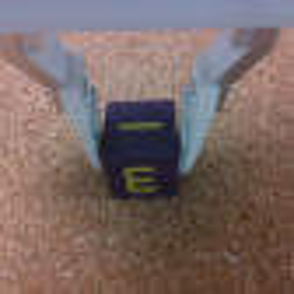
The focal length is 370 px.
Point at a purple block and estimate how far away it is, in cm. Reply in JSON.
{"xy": [138, 152], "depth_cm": 16.8}
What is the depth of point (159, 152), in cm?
16.7
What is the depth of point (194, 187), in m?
0.196
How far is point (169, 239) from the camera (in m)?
0.179
